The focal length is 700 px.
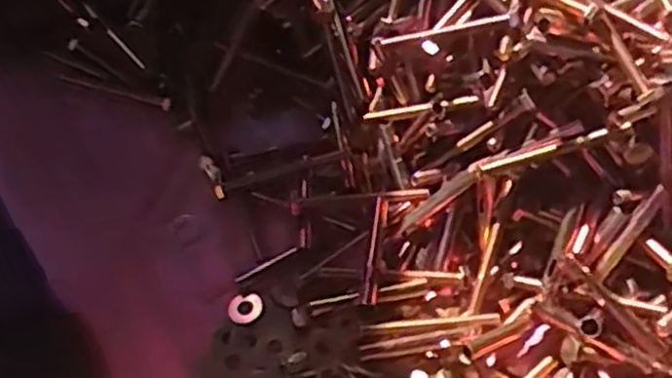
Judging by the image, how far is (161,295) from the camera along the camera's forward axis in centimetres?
49.9

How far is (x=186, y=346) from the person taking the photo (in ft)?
1.561

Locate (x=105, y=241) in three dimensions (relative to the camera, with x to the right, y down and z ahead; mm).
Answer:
(-173, 39, 528)

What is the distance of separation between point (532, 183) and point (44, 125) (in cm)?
39.9

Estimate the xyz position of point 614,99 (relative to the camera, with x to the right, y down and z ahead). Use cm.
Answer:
(18.3, -5.9, 46.4)

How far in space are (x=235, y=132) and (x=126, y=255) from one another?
0.125 metres

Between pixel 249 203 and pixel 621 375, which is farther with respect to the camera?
pixel 249 203

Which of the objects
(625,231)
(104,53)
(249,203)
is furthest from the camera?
(104,53)

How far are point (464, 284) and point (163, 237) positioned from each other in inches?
8.79

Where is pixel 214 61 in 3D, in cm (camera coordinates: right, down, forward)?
(-9.8, -10.2, 56.8)

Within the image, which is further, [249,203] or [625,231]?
[249,203]

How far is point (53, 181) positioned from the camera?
55.7cm

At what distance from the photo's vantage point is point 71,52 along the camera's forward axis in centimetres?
60.0

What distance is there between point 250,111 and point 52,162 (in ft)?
0.537

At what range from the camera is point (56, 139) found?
0.571m

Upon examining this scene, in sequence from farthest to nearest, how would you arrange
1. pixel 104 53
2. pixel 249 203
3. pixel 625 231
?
pixel 104 53
pixel 249 203
pixel 625 231

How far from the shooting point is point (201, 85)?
0.569 meters

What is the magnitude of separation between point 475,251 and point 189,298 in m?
0.209

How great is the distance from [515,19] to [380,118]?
12.3cm

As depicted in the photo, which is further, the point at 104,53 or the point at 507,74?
the point at 104,53

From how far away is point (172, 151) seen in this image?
21.56 inches

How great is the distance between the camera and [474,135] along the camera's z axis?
503mm

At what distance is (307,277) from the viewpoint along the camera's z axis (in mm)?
490
